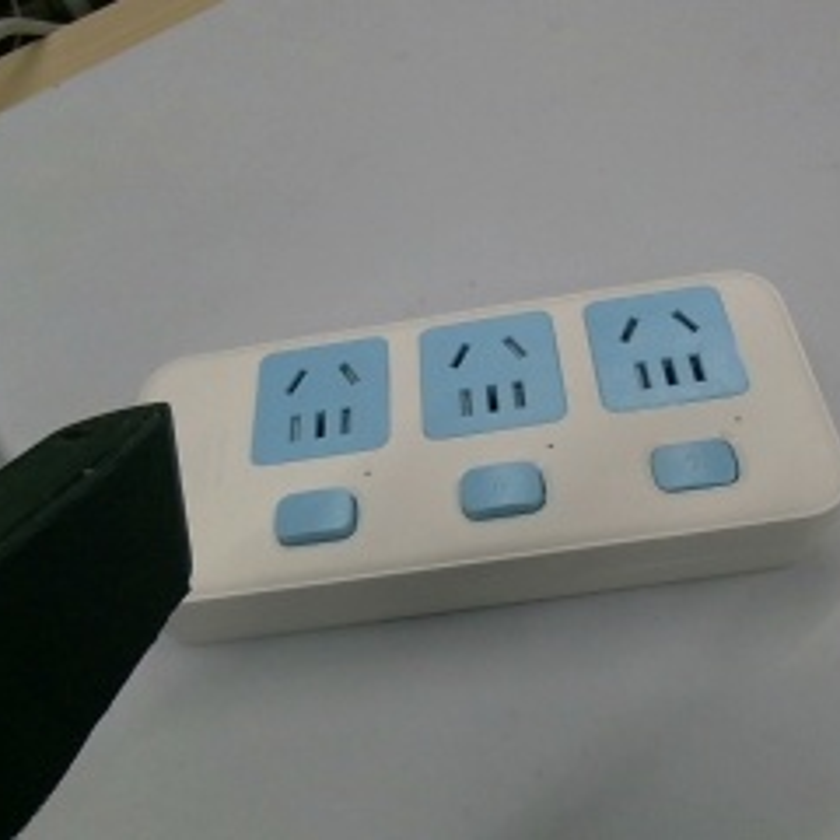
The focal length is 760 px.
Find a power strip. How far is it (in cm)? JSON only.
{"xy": [575, 446], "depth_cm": 17.1}
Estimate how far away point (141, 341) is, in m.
0.248
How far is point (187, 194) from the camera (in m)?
0.286
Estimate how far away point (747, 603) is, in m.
0.177
